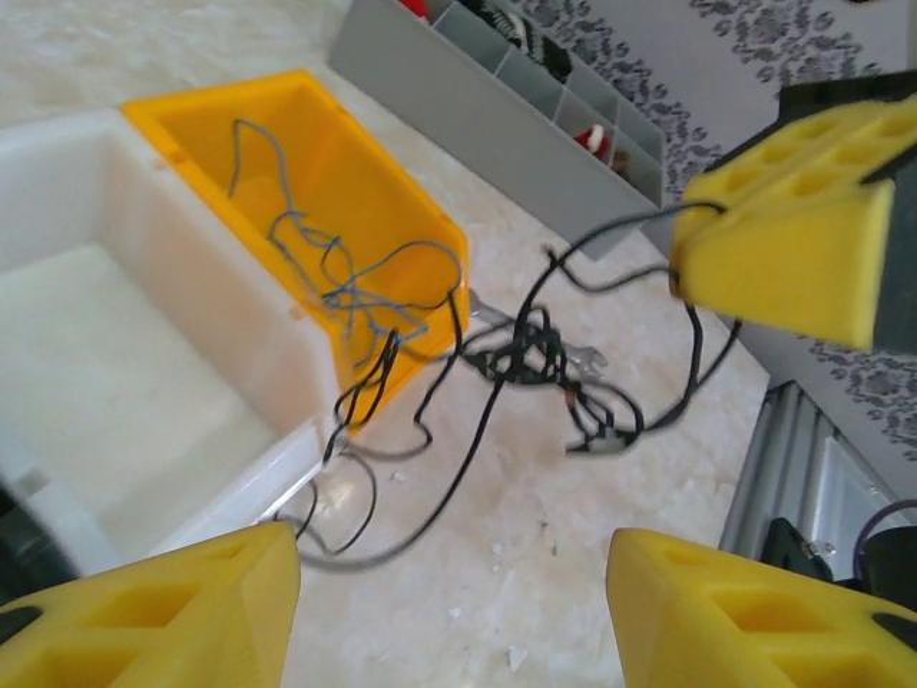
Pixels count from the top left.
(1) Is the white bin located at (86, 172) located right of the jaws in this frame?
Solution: nope
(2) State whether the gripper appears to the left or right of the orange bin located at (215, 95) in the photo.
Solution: right
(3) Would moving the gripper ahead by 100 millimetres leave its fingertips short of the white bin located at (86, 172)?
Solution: yep
